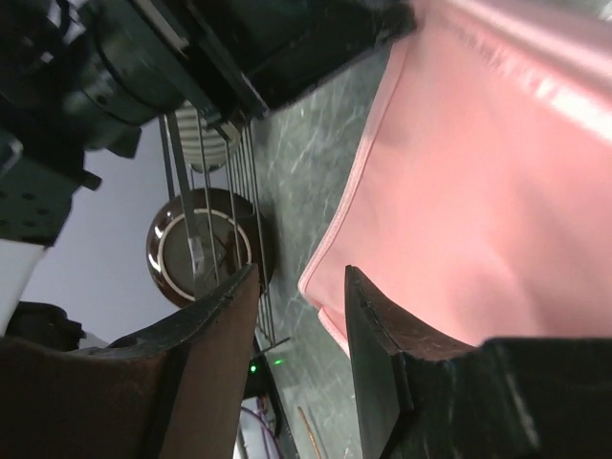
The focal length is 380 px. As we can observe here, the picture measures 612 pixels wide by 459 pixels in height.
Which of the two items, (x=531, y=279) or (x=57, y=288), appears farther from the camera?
(x=57, y=288)

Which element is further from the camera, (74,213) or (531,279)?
(74,213)

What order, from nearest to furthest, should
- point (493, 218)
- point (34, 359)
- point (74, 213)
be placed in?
1. point (34, 359)
2. point (493, 218)
3. point (74, 213)

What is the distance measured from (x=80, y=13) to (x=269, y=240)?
303 mm

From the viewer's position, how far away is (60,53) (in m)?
0.195

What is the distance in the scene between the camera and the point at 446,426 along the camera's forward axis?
0.141 ft

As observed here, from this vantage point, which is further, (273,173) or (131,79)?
(273,173)

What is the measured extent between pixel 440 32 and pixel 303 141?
0.185 metres

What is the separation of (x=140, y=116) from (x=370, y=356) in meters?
0.193

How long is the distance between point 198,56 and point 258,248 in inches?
11.26

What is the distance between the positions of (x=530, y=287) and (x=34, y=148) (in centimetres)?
25.4

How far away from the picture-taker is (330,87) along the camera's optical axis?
275 millimetres

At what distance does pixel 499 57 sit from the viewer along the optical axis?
0.138 meters

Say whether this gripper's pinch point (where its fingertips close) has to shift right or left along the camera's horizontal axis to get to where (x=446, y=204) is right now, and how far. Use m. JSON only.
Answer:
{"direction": "right", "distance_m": 0.067}

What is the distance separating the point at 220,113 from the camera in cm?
18.1

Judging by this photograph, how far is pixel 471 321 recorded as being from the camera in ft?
0.553

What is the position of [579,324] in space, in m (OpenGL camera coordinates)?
(0.088, -0.032, -0.123)

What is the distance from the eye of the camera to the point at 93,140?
22.4 centimetres

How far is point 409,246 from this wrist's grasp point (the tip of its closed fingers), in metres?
0.081

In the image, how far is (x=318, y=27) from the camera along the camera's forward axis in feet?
0.560

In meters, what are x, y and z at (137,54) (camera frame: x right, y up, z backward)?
(-0.083, 0.082, -0.175)

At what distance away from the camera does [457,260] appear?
173 millimetres

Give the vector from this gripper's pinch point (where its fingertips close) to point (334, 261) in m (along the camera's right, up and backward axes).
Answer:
(0.021, -0.007, -0.134)

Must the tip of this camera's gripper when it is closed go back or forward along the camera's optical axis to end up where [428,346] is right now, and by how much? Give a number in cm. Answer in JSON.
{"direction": "back", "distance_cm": 7.8}

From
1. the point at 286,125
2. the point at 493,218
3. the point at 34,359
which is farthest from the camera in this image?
the point at 286,125

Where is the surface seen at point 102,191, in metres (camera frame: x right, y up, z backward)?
(-0.374, 0.063, -0.663)

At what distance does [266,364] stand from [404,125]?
0.524 metres
